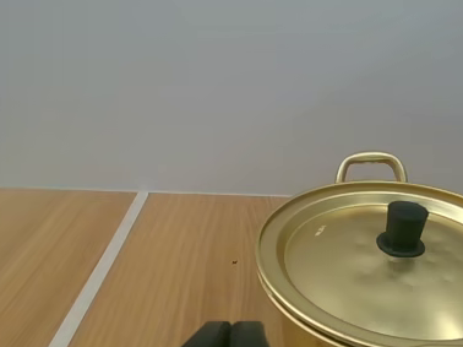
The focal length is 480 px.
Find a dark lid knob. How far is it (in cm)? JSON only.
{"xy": [407, 217], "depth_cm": 26.0}
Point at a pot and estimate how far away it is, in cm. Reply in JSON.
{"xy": [410, 291], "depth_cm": 24.5}
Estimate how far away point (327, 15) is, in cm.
39.3
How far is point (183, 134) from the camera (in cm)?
45.6
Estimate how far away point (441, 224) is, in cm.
31.1
